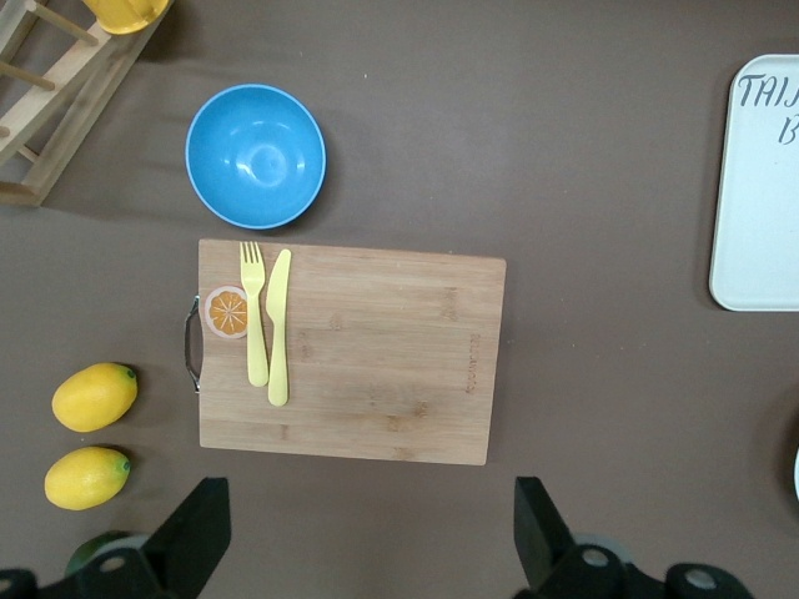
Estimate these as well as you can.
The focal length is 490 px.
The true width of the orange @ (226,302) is 4.6 centimeters.
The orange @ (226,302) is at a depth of 51.8 centimeters.
